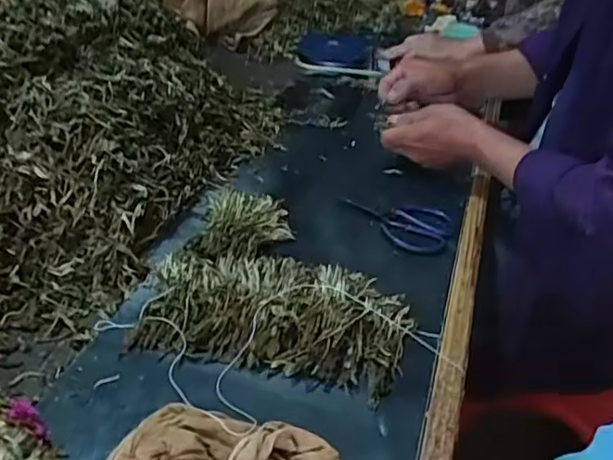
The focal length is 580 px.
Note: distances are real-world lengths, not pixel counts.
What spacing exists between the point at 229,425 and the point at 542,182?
0.443m

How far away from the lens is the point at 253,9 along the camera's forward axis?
4.179 feet

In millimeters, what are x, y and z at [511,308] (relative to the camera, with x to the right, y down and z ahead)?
(246, 94, 701)

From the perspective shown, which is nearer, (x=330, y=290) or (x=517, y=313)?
(x=330, y=290)

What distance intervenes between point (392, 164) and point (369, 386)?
40.1 cm

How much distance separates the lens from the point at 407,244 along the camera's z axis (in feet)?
2.254

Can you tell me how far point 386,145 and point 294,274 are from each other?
12.21 inches

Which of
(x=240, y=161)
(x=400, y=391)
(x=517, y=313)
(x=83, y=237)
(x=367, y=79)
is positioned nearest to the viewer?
(x=400, y=391)

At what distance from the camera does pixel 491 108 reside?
0.954 metres

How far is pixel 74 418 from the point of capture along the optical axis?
0.482m

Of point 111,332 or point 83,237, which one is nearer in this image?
point 111,332

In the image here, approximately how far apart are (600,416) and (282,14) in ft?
3.204

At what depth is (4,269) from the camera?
0.604m

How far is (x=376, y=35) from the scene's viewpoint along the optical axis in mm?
1343

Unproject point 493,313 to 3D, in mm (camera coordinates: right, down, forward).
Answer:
(225, 101, 701)

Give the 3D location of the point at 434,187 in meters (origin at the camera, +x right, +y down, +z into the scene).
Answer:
(0.185, -0.061, 0.843)

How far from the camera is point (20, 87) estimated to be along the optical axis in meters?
0.636

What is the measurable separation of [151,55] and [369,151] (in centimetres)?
33.0

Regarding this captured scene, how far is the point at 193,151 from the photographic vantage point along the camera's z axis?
29.80 inches

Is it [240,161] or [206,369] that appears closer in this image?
[206,369]

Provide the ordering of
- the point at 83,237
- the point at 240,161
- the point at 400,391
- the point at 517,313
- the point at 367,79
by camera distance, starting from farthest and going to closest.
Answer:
the point at 367,79
the point at 240,161
the point at 517,313
the point at 83,237
the point at 400,391

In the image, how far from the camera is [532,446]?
85.5 centimetres

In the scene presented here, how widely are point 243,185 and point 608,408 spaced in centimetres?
59.7
